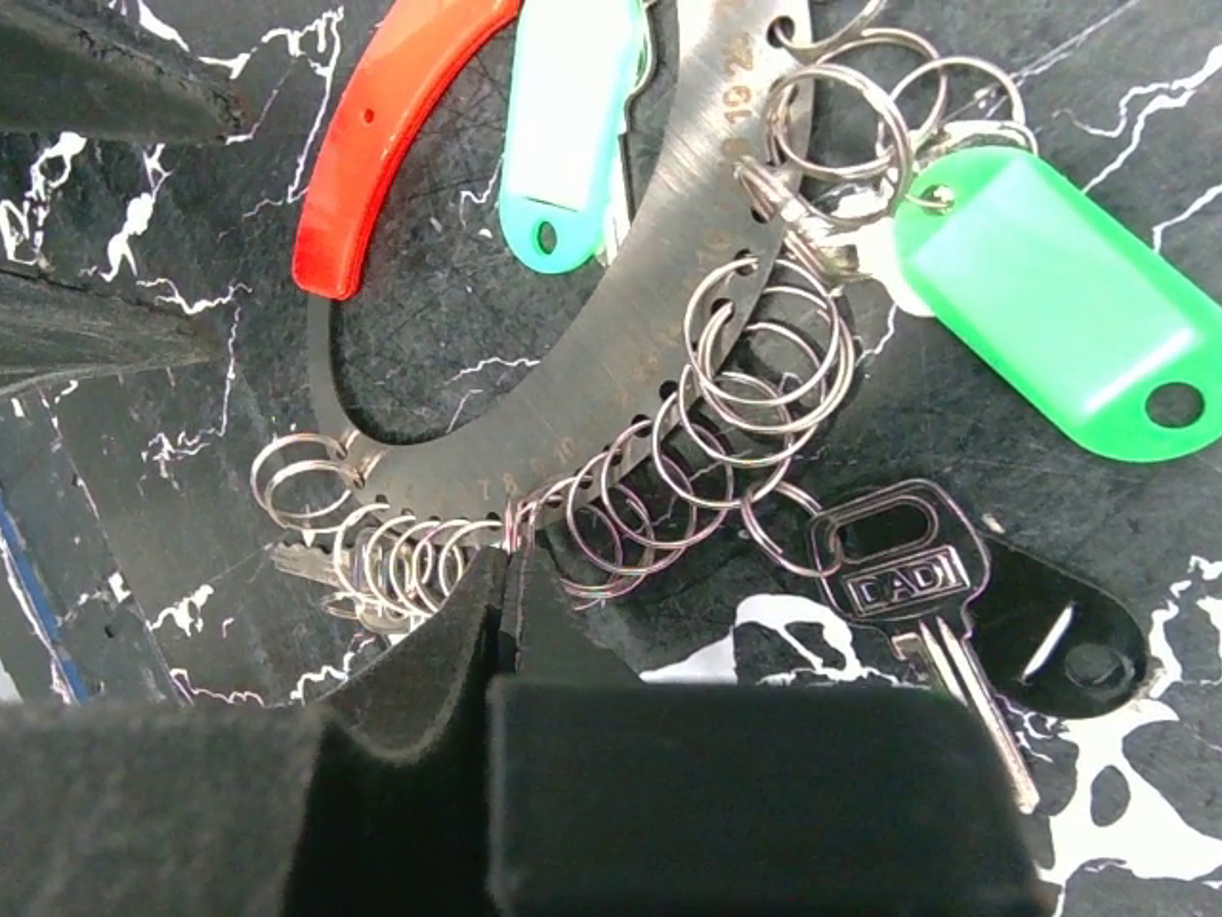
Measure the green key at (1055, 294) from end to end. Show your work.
Physical size ~ 4.9 cm
Edge pixels: (918, 175), (1220, 437)
Size in the image = sqrt((1220 - 918)**2 + (437 - 175)**2) = 400 px
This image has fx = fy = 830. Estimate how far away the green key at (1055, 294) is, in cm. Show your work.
Depth = focal length * physical size / size in the image = 830 * 4.9 / 400 = 10.2 cm
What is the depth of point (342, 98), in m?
0.162
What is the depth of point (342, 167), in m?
0.166
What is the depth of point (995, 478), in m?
0.118
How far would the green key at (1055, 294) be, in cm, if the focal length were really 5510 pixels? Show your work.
Depth = focal length * physical size / size in the image = 5510 * 4.9 / 400 = 67.5 cm
